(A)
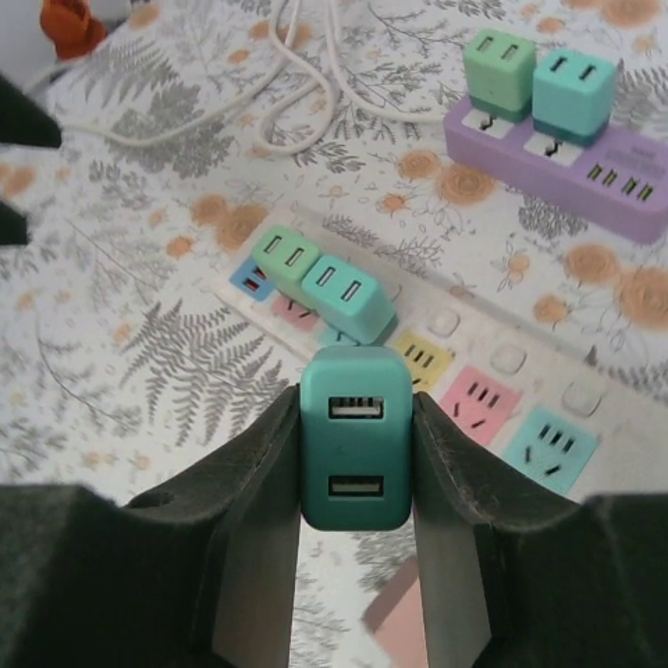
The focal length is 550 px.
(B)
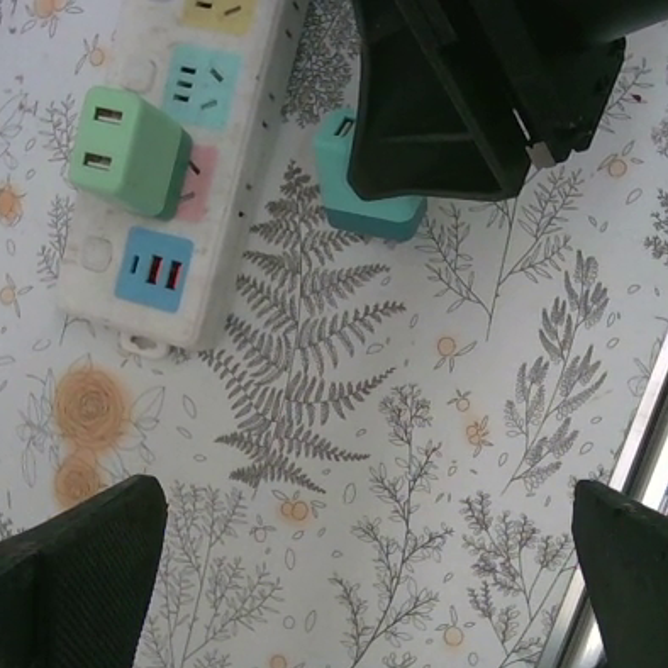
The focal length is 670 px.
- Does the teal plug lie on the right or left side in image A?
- right
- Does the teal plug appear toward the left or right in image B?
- left
